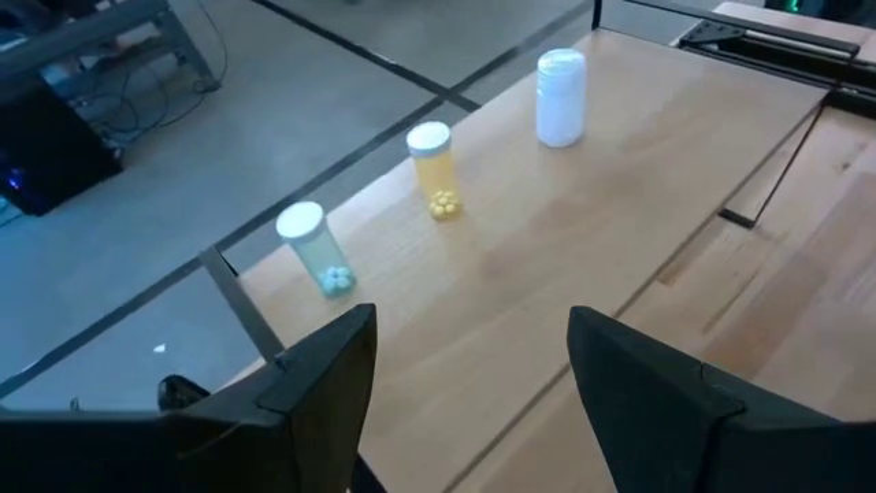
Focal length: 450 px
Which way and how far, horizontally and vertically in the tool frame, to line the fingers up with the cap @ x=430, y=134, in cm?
To line the gripper up with the cap @ x=430, y=134 in its own frame, it should move 1.7 centimetres left and 3.0 centimetres up.
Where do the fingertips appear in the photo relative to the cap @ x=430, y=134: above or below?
The fingertips appear below the cap @ x=430, y=134 in the photo.
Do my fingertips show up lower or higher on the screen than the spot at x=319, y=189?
In the picture, the fingertips appear lower than the spot at x=319, y=189.
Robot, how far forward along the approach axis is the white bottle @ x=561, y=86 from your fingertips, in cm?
To be level with the white bottle @ x=561, y=86, the gripper must still advance 21.8 centimetres.
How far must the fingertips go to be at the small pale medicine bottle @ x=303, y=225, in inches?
The gap from the gripper tips to the small pale medicine bottle @ x=303, y=225 is around 6.0 inches.
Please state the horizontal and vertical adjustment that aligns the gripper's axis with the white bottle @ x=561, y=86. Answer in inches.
To line the gripper up with the white bottle @ x=561, y=86 in its own frame, it should move 2.8 inches right and 2.2 inches up.
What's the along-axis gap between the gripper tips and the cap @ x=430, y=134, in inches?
In the pointing direction, the distance still to close between the jaws and the cap @ x=430, y=134 is 6.8 inches.
